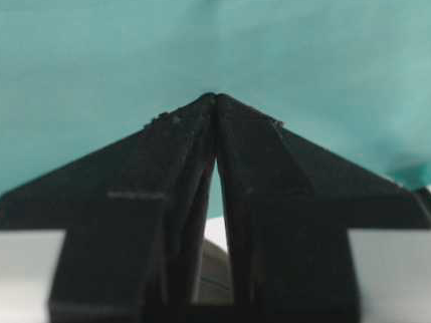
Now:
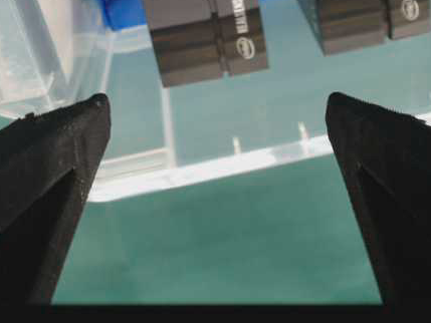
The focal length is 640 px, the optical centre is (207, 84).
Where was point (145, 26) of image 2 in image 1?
out of view
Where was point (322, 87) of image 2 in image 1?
out of view
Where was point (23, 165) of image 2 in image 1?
on the gripper
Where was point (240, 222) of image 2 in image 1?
[328, 41]
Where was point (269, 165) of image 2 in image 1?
out of view
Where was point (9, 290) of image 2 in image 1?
on the gripper
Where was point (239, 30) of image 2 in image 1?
out of view
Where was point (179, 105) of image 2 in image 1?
out of view
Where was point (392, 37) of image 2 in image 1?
out of view
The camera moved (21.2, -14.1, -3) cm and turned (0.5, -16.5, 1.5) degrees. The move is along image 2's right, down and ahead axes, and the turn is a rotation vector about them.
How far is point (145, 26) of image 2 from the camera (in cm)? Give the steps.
Match in image 1: out of view, so can't triangulate
Estimated depth ~ 38.6 cm
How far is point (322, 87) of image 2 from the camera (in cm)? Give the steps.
Match in image 1: out of view, so can't triangulate
Estimated depth ~ 30.3 cm
